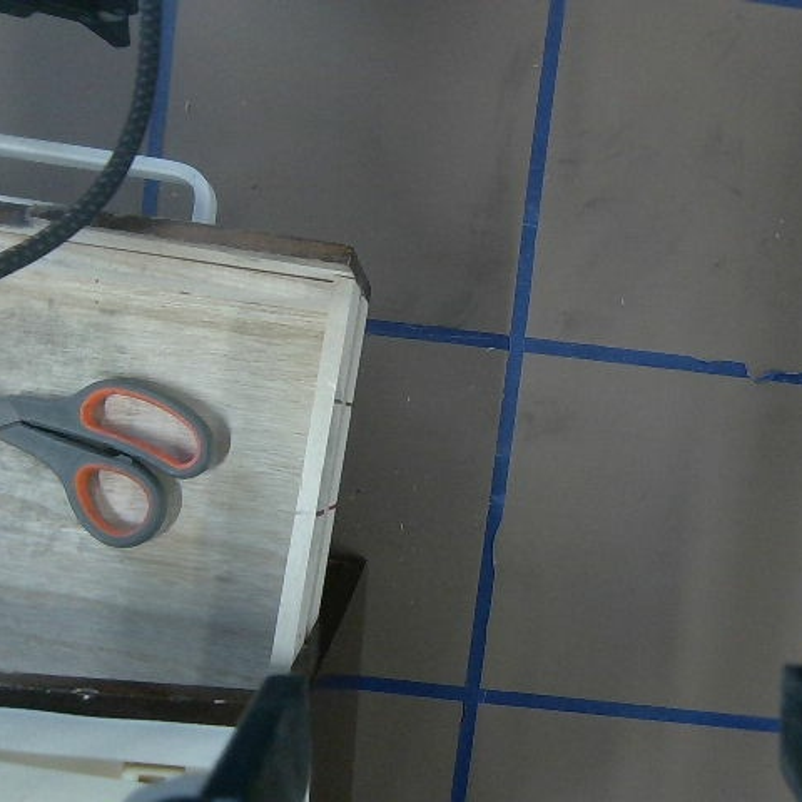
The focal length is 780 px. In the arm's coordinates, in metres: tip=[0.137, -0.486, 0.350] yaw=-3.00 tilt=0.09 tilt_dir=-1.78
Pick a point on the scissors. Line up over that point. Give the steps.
Scissors: at (94, 451)
Spot straight below the gripper: (487, 482)
Error right in the image ≈ -0.197 m
Error up in the image ≈ 0.034 m
Image right, in the arm's axes = (cos(yaw), sin(yaw)) = (cos(-3.00), sin(-3.00)) = (-0.990, -0.141)
Image up, in the arm's axes = (-sin(yaw), cos(yaw)) = (0.141, -0.990)
Move = error right × image right + error up × image up = -0.197 × (-0.990, -0.141) + 0.034 × (0.141, -0.990) = (0.200, -0.006) m
New position = tip + move = (0.137, -0.486) + (0.200, -0.006) = (0.337, -0.492) m
Length of the move = √(0.200² + (-0.006)²) = 0.200 m
Already lined up (within 0.02 m)? 0.200 ≥ 0.02, so no
